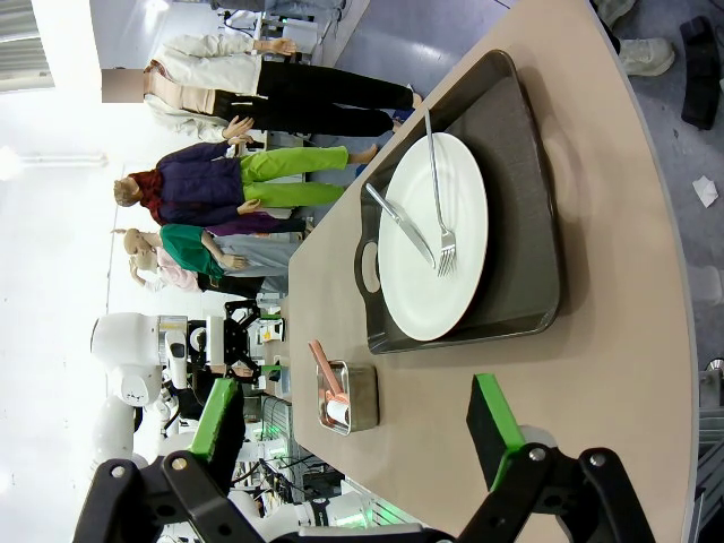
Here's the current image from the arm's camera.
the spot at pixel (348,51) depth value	3195 millimetres.
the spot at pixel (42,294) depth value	3448 millimetres.
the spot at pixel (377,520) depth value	961 millimetres.
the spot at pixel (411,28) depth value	2205 millimetres.
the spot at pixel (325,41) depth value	3896 millimetres.
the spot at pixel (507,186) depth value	397 millimetres.
